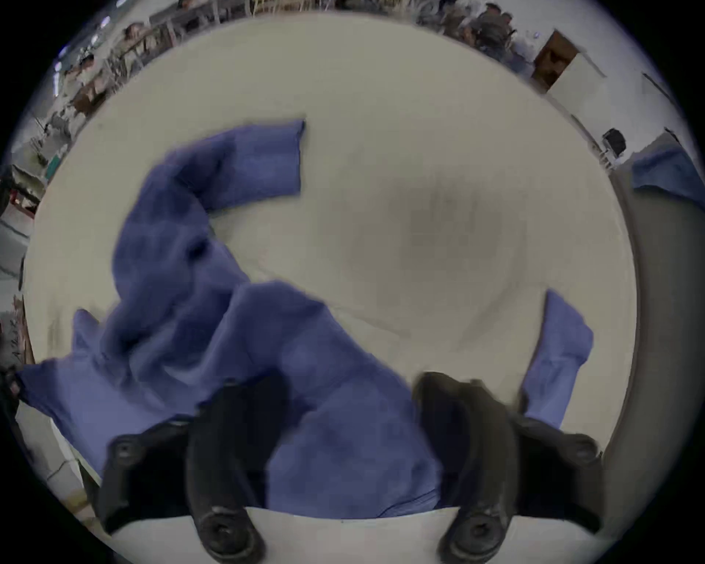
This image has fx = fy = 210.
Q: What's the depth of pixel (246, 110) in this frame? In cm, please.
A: About 14.7 centimetres
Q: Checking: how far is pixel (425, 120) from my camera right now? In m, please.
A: About 0.156 metres
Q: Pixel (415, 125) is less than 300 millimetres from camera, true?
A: Yes
